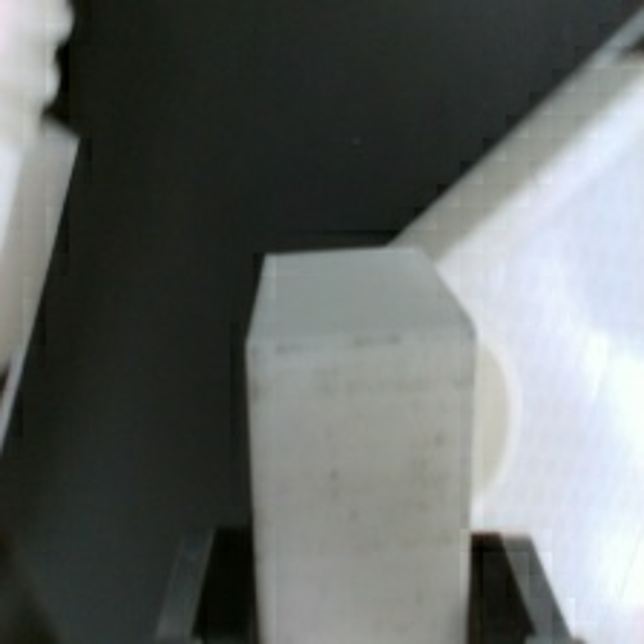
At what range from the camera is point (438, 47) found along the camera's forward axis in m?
0.13

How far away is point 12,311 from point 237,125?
0.07 meters

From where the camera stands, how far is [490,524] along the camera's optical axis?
0.510 feet

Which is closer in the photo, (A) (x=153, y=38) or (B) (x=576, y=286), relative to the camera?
(A) (x=153, y=38)

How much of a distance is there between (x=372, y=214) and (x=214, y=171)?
0.05 meters

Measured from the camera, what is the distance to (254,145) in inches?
5.24

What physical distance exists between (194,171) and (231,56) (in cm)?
2.1

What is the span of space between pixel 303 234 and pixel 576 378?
0.10 meters

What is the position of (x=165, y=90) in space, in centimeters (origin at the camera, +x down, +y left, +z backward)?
(-3.6, 4.6, -12.9)

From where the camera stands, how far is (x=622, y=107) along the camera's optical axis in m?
0.14

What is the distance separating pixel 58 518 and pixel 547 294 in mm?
160

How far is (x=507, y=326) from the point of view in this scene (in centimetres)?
14.6

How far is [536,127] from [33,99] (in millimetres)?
145

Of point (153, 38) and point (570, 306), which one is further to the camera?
point (570, 306)

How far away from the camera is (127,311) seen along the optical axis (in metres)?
0.14

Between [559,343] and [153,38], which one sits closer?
[153,38]

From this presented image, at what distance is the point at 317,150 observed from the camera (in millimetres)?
135

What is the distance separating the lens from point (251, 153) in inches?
5.25

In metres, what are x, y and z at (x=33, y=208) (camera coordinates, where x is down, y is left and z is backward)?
(-0.017, 0.083, -0.129)

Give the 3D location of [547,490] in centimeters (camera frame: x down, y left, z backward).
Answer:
(3.3, -7.6, -15.6)

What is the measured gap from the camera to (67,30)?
0.12 metres
